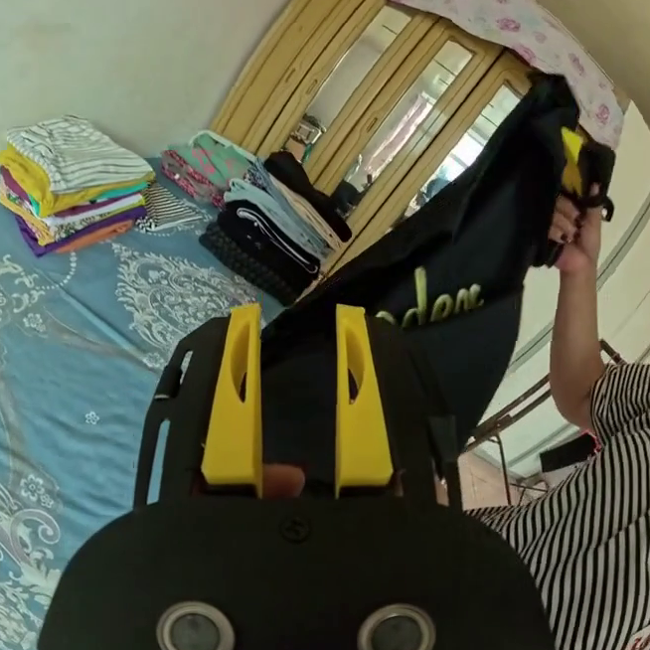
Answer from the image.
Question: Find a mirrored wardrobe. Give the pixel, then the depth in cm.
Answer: <394, 119>, 143.8 centimeters

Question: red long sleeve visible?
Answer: no

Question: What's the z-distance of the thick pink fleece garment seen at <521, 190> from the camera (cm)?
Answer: thick pink fleece garment not found

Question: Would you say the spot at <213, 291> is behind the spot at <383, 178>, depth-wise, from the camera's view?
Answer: no

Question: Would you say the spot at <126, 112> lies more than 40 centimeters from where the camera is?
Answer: yes

